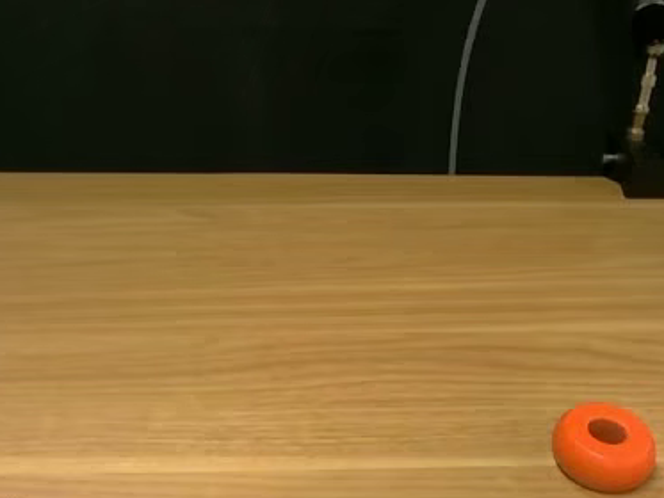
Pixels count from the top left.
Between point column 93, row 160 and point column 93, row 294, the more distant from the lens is point column 93, row 160.
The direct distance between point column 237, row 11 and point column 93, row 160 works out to 21cm.
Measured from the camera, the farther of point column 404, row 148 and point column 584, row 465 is point column 404, row 148.
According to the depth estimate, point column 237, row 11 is 65cm from the camera.
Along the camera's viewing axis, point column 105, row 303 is 42cm out.
